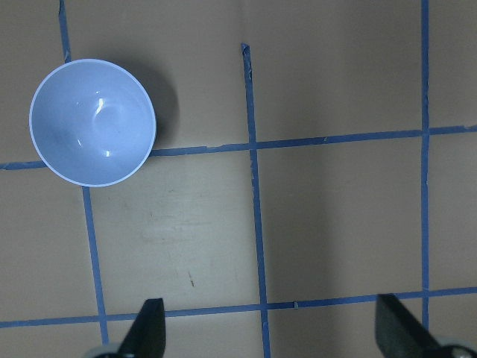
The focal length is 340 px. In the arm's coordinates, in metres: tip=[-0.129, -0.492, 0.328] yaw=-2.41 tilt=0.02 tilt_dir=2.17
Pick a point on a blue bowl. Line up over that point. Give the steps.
Blue bowl: pixel (93, 118)
Spot straight below the gripper: (250, 191)
Offset right in the image: about -0.213 m
Offset up in the image: about 0.103 m
Image right, in the arm's axes = (cos(yaw), sin(yaw)) = (cos(-2.41), sin(-2.41)) = (-0.744, -0.668)
Image up, in the arm's axes = (-sin(yaw), cos(yaw)) = (0.668, -0.744)
Move = offset right * image right + offset up * image up = -0.213 * (-0.744, -0.668) + 0.103 * (0.668, -0.744) = (0.227, 0.066) m
New position = tip + move = (-0.129, -0.492) + (0.227, 0.066) = (0.098, -0.426) m
Distance to move = sqrt(0.227^2 + 0.066^2) = 0.236 m
Lined up before moving (within 0.02 m)? 0.236 >= 0.02, so no
